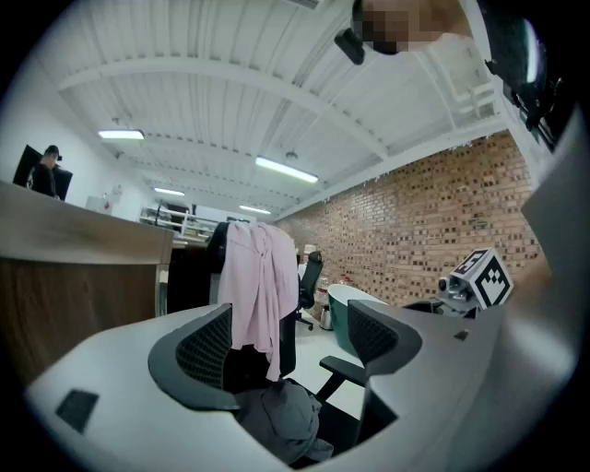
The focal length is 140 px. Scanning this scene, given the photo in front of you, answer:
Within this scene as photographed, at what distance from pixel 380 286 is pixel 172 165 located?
5779 millimetres

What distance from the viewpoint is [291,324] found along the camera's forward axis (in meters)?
0.52

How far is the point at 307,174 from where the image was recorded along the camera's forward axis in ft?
8.09

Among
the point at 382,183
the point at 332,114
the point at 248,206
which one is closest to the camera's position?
the point at 332,114

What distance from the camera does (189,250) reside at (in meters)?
0.37

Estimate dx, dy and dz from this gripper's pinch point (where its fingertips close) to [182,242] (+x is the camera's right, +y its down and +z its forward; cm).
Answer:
(-32.0, -2.9, 21.8)

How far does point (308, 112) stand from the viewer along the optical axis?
154.9cm

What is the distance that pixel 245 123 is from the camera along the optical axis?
1.82 meters

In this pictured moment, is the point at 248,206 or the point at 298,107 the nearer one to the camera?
the point at 298,107

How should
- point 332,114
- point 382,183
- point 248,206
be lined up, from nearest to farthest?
1. point 332,114
2. point 382,183
3. point 248,206

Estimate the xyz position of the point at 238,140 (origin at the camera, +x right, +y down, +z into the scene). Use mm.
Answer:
(-1058, -1782, 2253)

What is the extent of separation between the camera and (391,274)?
1612 millimetres

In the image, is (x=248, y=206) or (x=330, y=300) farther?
(x=248, y=206)

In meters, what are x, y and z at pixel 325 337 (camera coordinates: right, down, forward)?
(0.417, 1.363, 1.557)

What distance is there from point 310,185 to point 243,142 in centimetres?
203.2

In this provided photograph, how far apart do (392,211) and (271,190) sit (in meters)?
3.62

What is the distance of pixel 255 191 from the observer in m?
4.61

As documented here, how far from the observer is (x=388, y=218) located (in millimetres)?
1789

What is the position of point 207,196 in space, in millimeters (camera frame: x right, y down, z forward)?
(-3575, -1555, 5152)

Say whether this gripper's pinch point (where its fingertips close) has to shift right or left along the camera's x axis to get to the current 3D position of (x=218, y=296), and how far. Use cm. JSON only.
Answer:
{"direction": "left", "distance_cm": 23.3}

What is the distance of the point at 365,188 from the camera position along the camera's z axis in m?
2.24

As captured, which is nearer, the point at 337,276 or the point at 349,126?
the point at 349,126

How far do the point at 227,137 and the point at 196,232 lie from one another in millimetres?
4036

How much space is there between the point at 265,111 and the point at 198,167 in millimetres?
2880

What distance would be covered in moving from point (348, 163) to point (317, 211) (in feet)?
4.64

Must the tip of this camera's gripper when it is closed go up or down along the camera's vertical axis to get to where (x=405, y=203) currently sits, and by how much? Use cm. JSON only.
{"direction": "up", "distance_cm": 47.4}

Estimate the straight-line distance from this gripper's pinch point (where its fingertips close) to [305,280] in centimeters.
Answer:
206.4
